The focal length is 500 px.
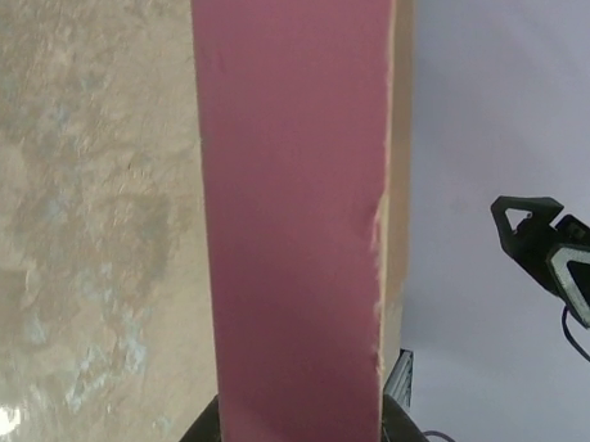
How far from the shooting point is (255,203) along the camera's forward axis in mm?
61

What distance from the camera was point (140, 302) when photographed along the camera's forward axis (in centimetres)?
20.7

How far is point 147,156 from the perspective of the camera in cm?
20.5

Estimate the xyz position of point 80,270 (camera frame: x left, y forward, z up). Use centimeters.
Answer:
(7.6, 17.6, -1.7)

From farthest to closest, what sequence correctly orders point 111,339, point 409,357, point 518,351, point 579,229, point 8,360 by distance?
point 409,357 → point 518,351 → point 579,229 → point 111,339 → point 8,360

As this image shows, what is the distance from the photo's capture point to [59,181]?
0.17 meters

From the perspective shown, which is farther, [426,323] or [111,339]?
[426,323]

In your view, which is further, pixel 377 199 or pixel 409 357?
pixel 409 357

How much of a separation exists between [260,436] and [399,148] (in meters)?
0.61

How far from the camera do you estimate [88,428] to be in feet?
0.60

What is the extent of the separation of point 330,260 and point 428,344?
0.85 meters

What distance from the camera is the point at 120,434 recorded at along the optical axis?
20.0 centimetres

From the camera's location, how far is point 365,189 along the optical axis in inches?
2.37

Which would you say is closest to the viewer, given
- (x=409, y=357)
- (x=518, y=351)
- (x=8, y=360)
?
(x=8, y=360)

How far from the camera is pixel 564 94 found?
693mm

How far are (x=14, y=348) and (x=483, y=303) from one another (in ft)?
2.49

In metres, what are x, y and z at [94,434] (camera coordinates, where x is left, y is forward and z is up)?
(0.076, 0.187, -0.082)

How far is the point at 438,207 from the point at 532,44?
26.1cm

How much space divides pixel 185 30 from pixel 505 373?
2.567 ft

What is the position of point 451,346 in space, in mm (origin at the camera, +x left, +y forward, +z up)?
(-265, 836, -212)

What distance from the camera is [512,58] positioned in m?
0.71

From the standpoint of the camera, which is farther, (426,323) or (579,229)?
(426,323)

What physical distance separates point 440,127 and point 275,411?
75.2cm
